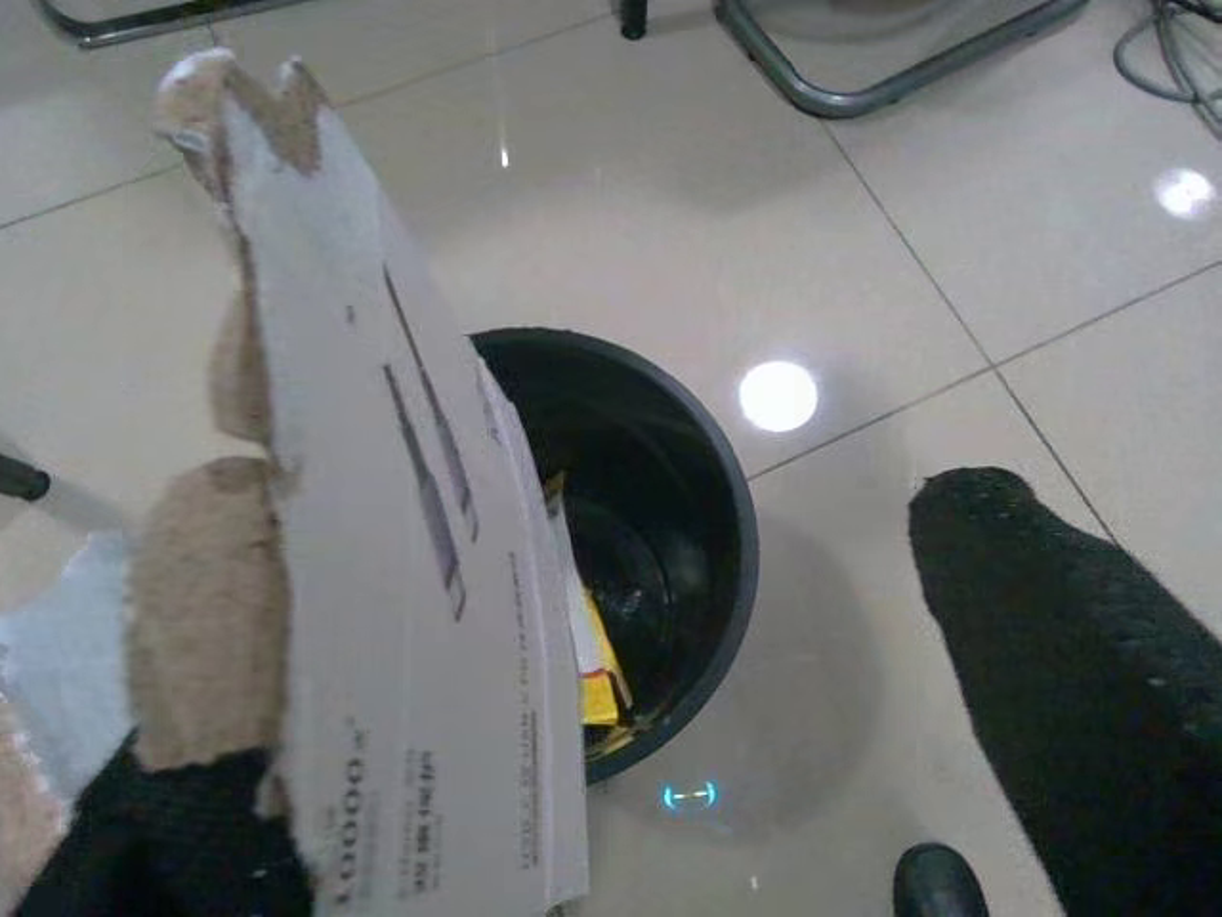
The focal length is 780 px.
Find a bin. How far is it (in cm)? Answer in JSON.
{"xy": [661, 554], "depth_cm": 63.3}
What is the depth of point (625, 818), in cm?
58.2
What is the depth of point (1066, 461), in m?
0.697
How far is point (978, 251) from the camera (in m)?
0.771
